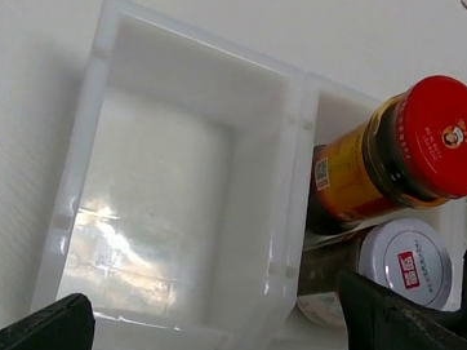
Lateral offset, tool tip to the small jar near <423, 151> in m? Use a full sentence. The left/right displacement of the small jar near <423, 151> relative to the tool tip is 0.091 meters right.
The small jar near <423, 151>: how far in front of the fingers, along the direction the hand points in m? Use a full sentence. Moving straight along its axis, the tool tip reaches the level of the small jar near <423, 151> after 0.116 meters.
